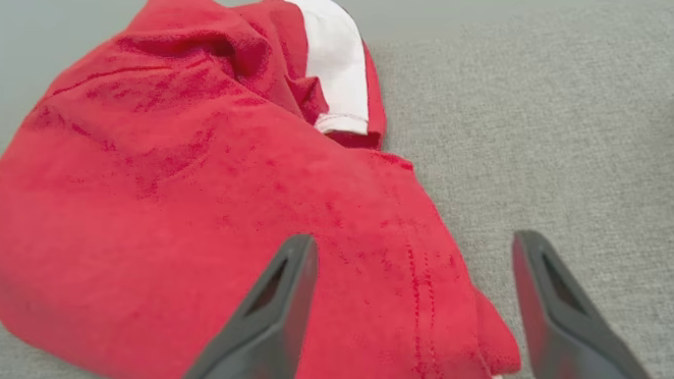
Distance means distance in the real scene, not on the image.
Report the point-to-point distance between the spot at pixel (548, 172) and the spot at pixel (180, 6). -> 18.8 cm
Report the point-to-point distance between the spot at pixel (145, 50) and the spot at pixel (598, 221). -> 20.7 cm
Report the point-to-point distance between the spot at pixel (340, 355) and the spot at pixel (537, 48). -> 24.1 cm
